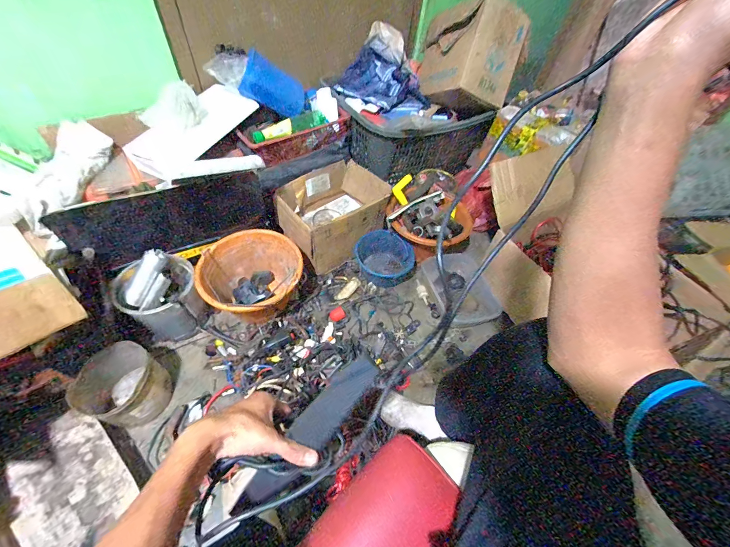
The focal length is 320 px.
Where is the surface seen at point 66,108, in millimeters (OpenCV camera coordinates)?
(-753, -416, 799)

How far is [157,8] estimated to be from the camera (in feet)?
2.523

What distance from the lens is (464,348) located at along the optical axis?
86.8cm

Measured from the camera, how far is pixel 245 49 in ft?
3.049

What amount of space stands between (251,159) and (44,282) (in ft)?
1.484

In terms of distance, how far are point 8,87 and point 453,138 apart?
1.234 metres

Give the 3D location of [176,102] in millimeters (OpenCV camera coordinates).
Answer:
(-460, -419, 774)

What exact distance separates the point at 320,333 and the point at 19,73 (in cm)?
91.9

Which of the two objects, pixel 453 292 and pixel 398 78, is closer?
pixel 453 292

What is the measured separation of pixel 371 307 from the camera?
92.9 cm

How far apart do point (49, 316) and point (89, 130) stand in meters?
0.546

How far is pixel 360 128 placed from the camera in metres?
1.016

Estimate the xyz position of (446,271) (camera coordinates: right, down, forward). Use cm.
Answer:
(25.2, -0.6, 97.8)

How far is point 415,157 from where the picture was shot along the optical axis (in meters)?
1.043

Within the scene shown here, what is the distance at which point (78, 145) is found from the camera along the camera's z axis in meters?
0.789

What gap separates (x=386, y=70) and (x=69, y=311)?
1.140 meters

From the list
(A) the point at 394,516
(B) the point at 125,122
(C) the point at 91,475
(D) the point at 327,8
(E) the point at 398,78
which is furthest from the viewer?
(E) the point at 398,78

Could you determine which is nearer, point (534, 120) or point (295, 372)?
point (295, 372)

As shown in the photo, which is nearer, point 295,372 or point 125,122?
point 295,372

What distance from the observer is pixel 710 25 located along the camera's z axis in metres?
0.178

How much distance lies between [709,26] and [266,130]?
0.886m

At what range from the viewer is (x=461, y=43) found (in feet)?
3.192

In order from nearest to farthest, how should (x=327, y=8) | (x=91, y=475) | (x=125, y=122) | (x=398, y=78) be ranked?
(x=91, y=475) < (x=125, y=122) < (x=327, y=8) < (x=398, y=78)
